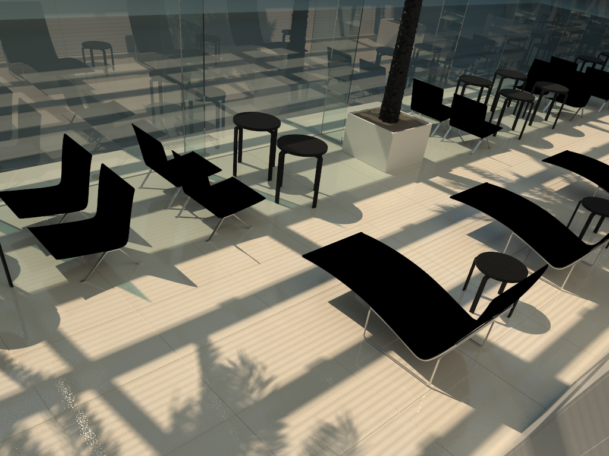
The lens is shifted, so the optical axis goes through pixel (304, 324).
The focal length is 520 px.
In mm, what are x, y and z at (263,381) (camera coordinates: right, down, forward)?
(-364, 504, 4563)

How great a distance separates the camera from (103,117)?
656cm

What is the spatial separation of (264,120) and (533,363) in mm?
4913

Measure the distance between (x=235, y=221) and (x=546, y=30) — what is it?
36.0ft

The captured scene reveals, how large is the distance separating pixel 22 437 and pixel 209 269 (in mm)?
2627

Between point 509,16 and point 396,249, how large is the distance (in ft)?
27.2

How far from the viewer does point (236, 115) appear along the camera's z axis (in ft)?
24.4

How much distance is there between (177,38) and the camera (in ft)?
21.8

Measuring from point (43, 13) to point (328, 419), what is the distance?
17.1 ft

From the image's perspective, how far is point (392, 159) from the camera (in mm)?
8318

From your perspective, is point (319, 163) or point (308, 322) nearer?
point (308, 322)

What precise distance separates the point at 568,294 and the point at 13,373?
19.5ft

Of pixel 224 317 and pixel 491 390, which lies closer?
pixel 491 390

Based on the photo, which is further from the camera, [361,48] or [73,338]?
[361,48]

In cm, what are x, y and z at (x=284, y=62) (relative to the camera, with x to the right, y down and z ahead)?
(-31, -404, 799)

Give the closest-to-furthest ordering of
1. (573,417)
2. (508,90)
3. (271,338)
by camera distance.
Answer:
(573,417) < (271,338) < (508,90)

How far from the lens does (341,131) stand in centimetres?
901

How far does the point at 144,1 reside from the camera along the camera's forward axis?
20.2ft

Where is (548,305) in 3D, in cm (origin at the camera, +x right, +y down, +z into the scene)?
(281, -22, 598)

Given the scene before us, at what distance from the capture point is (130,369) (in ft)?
14.8

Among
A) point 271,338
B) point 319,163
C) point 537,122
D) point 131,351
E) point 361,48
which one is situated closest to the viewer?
point 131,351

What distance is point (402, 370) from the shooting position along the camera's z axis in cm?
487

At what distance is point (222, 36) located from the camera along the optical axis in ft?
23.1
